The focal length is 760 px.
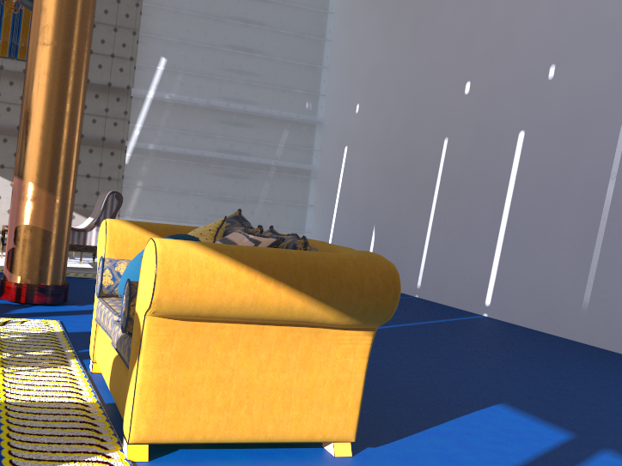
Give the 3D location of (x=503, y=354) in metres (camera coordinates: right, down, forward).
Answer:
(1.57, 0.99, 6.31)

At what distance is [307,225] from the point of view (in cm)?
1374

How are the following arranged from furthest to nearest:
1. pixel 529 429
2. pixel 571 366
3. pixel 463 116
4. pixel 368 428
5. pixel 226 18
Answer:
pixel 226 18 > pixel 463 116 > pixel 571 366 > pixel 529 429 > pixel 368 428

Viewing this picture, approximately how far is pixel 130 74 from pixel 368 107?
3.99 metres

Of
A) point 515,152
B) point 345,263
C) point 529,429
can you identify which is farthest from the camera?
point 515,152

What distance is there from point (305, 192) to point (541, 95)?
5.98 meters

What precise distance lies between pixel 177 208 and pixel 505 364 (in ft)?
26.2

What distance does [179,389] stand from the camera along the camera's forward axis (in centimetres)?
287

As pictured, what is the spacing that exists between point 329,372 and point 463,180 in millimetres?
6845

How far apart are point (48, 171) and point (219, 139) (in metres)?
7.01

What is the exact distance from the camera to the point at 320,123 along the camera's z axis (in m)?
13.7

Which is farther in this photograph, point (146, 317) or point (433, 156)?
point (433, 156)

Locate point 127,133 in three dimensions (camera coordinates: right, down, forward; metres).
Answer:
(-3.07, -1.66, 12.60)

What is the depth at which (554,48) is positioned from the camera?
324 inches

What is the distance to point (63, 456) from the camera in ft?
9.11

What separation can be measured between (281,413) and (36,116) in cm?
403

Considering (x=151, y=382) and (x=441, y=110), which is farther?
(x=441, y=110)

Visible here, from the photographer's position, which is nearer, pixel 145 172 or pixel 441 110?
pixel 441 110

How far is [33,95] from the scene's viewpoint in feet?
19.9

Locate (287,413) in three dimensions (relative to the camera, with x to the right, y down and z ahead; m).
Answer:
(-0.09, 0.71, 3.04)

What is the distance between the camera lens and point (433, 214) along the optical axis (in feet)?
33.3

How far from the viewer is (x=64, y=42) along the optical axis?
6.06m

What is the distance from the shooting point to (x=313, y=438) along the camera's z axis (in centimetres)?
311
